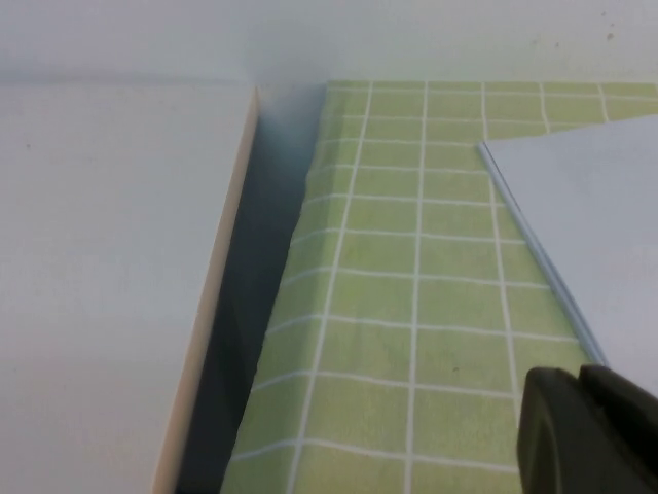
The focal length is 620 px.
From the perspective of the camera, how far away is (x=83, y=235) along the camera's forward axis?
46.5 cm

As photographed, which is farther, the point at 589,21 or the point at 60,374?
the point at 589,21

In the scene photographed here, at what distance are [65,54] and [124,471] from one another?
1.505 feet

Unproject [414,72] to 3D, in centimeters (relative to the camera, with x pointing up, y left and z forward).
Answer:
(17.3, -8.5, 58.9)

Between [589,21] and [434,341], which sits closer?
[434,341]

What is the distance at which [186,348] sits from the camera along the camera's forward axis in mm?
381

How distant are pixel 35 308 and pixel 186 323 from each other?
10.2 centimetres

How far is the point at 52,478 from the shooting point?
1.037 ft

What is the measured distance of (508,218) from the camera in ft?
1.503

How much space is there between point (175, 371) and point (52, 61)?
1.348 feet

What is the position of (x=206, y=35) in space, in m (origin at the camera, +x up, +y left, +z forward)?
(0.208, 0.112, 0.589)

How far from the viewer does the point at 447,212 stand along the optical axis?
46.6cm

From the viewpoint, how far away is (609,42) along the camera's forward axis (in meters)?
0.554

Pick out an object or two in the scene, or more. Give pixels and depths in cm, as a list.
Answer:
- book (586,226): 44.8 cm
- white board (102,289): 42.2 cm

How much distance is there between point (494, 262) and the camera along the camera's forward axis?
0.422 m

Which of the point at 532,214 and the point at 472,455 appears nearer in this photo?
the point at 472,455

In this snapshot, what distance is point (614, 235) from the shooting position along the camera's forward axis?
0.440m

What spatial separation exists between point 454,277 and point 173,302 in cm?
18.7
